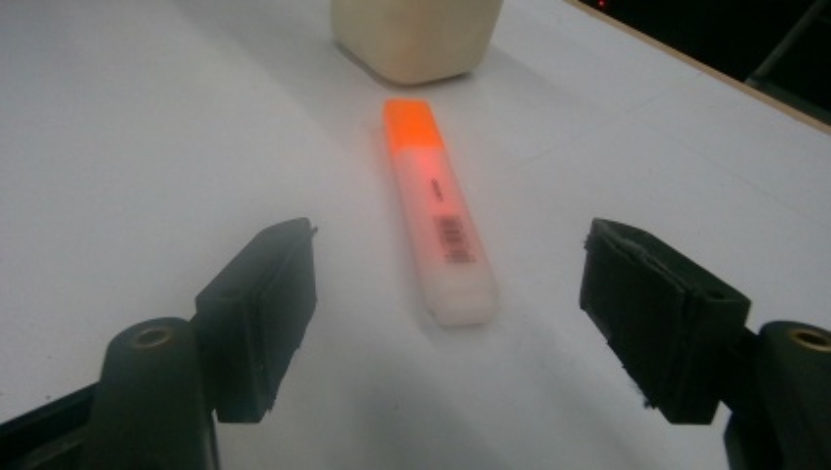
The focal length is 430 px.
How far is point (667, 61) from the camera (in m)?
0.377
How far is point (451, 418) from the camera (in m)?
0.125
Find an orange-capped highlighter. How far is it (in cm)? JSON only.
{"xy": [457, 279], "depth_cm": 14.1}
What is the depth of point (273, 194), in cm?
17.2
